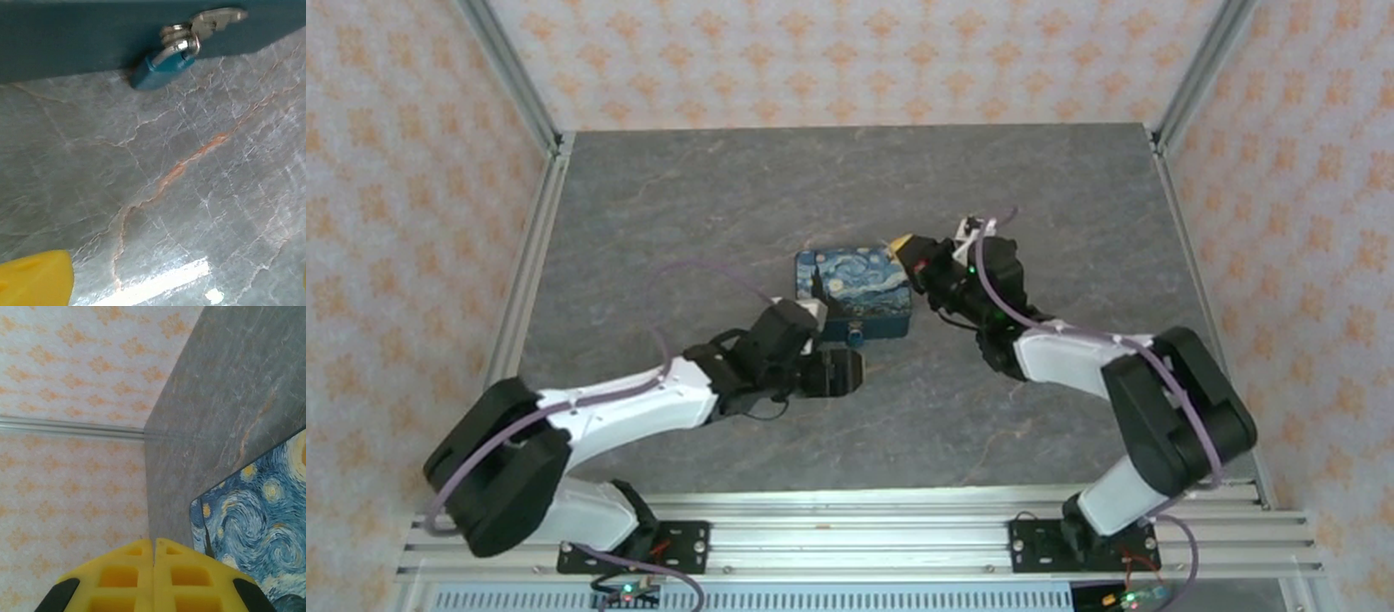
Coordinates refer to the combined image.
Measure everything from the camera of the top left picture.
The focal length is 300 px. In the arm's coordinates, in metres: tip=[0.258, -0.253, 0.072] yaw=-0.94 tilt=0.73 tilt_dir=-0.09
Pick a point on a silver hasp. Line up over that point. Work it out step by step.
Silver hasp: pixel (217, 18)
Spot straight below the gripper: (125, 233)
Error right in the picture: about 0.009 m
Error up in the picture: about 0.079 m
Picture right, in the arm's axes = (cos(yaw), sin(yaw)) = (cos(-0.94), sin(-0.94)) = (0.590, -0.808)
Picture up, in the arm's axes = (-sin(yaw), cos(yaw)) = (0.808, 0.590)
Move = error right * picture right + error up * picture up = 0.009 * (0.590, -0.808) + 0.079 * (0.808, 0.590) = (0.069, 0.039) m
New position = tip + move = (0.258, -0.253) + (0.069, 0.039) = (0.327, -0.214) m
Distance to move = sqrt(0.069^2 + 0.039^2) = 0.079 m
Lined up before the move (within 0.02 m)? 0.079 >= 0.02, so no
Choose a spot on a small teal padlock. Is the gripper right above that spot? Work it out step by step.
Small teal padlock: pixel (164, 66)
Spot straight below the gripper: (125, 233)
Error right in the picture: about 0.008 m
Error up in the picture: about 0.075 m
Picture right, in the arm's axes = (cos(yaw), sin(yaw)) = (cos(-0.94), sin(-0.94)) = (0.590, -0.808)
Picture up, in the arm's axes = (-sin(yaw), cos(yaw)) = (0.808, 0.590)
Move = error right * picture right + error up * picture up = 0.008 * (0.590, -0.808) + 0.075 * (0.808, 0.590) = (0.065, 0.038) m
New position = tip + move = (0.258, -0.253) + (0.065, 0.038) = (0.323, -0.215) m
Distance to move = sqrt(0.065^2 + 0.038^2) = 0.075 m
Lined up (within 0.02 m)? 0.075 >= 0.02, so no
